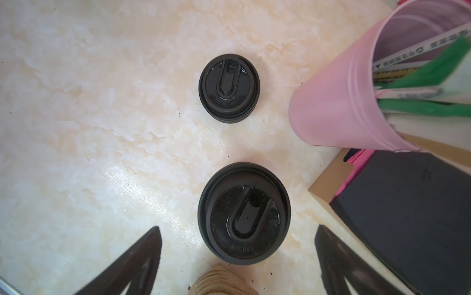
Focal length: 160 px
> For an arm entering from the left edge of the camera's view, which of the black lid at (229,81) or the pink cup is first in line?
the black lid
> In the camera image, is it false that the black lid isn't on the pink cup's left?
yes
